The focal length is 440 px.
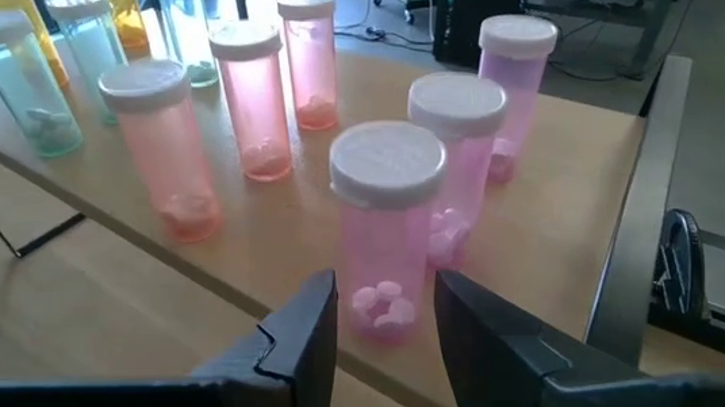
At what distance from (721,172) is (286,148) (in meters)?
2.329

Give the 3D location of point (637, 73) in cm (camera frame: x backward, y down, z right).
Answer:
(-259.1, -75.5, 160.1)

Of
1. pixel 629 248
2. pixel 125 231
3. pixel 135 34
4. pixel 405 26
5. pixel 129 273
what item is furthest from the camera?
pixel 405 26

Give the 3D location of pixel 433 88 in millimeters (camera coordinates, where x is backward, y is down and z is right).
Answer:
(-125, -32, 20)

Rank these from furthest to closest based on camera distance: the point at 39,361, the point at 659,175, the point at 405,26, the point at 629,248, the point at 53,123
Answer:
the point at 405,26
the point at 39,361
the point at 53,123
the point at 659,175
the point at 629,248

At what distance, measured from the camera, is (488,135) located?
119mm

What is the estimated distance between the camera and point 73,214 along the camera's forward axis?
0.402 metres

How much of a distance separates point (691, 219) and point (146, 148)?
350mm

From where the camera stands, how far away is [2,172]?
454 millimetres

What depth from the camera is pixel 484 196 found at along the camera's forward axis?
18.6 cm

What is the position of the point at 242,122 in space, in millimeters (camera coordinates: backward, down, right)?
(-178, -33, -49)

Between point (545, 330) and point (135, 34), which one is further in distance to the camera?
point (135, 34)

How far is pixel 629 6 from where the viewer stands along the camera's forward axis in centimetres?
279.2

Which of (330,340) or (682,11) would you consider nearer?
(330,340)

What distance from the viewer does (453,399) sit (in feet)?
0.396

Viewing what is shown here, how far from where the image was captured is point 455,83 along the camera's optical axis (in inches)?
4.97

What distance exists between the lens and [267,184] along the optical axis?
0.192 metres

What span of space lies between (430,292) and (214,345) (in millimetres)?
209

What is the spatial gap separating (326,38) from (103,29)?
0.358ft

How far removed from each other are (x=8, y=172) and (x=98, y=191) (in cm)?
37.3

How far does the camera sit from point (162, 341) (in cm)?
30.0

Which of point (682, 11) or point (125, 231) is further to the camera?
point (682, 11)

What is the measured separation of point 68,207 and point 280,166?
1.072 ft
